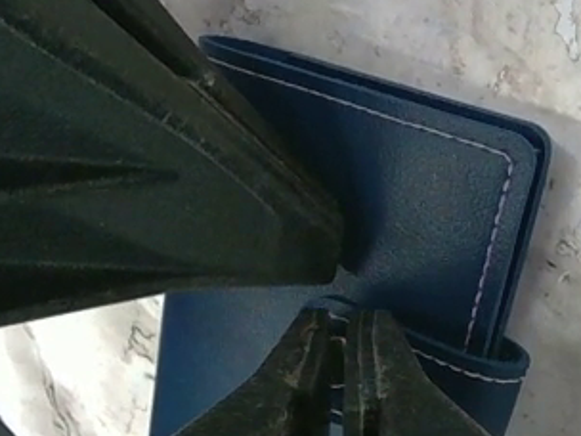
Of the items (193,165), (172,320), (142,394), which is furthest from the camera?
(142,394)

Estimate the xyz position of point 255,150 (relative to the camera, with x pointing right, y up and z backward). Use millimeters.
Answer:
(-5, 11, -132)

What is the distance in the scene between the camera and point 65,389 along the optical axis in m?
0.25

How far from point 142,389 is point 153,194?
0.11 meters

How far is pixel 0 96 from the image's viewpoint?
0.386 feet

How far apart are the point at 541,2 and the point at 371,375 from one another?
7.2cm

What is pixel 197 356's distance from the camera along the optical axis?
0.18m

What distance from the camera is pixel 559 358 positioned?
0.486ft

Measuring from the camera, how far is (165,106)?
12.0 cm

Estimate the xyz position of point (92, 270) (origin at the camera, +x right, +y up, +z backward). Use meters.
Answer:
(-0.032, -0.009, -0.141)

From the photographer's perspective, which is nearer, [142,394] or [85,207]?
[85,207]

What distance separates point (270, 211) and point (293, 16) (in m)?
0.05

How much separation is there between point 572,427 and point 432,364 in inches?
1.23

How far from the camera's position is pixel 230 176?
0.13 meters

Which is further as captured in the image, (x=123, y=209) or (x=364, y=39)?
(x=364, y=39)

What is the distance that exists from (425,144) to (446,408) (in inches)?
2.33

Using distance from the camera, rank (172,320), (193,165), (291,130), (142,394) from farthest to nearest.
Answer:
1. (142,394)
2. (172,320)
3. (291,130)
4. (193,165)

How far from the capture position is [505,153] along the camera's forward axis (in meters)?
0.14

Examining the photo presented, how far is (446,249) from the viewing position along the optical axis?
0.14m

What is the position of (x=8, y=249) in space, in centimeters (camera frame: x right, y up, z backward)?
(-4.4, -0.5, -13.7)

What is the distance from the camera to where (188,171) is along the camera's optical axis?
5.08 inches

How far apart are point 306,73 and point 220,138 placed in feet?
0.11

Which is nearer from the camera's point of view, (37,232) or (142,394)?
(37,232)
